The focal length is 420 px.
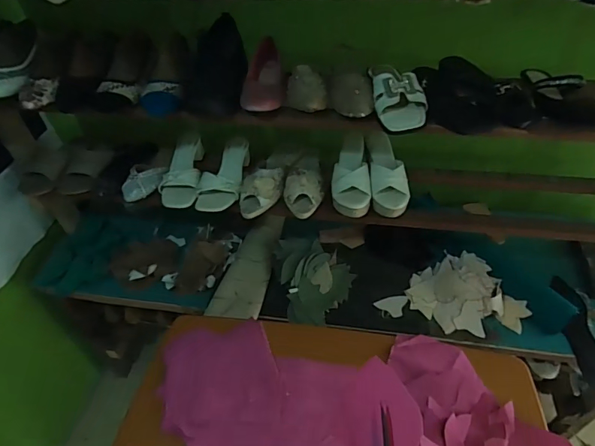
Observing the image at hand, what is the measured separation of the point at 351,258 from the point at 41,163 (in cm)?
77.9

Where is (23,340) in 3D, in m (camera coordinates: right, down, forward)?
(-0.756, 0.325, 1.155)

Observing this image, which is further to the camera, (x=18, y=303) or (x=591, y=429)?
(x=591, y=429)

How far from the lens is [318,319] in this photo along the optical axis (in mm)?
985

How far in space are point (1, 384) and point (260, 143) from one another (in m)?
0.947

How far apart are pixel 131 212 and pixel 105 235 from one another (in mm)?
94

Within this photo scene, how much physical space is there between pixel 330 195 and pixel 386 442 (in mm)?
606

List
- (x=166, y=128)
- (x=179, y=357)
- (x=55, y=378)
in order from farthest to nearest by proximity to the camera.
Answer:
(x=55, y=378), (x=166, y=128), (x=179, y=357)

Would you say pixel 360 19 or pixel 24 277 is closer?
pixel 360 19

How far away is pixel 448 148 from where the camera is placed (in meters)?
1.116

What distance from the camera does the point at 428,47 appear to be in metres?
0.934

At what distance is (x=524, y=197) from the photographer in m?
1.232

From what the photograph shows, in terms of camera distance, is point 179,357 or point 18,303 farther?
point 18,303

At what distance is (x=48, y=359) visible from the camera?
1.242 meters

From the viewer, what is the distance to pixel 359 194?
87.6 centimetres

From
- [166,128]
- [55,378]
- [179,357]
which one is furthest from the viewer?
[55,378]

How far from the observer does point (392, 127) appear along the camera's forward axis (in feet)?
2.384

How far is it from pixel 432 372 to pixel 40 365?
110.5cm

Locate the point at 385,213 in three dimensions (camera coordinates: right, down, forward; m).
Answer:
(0.185, -0.020, 0.877)

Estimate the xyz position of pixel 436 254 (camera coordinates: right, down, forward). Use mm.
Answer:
(356, 82, 1069)

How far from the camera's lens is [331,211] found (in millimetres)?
922

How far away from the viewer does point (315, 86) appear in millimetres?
740

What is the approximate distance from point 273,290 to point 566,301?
2.215ft
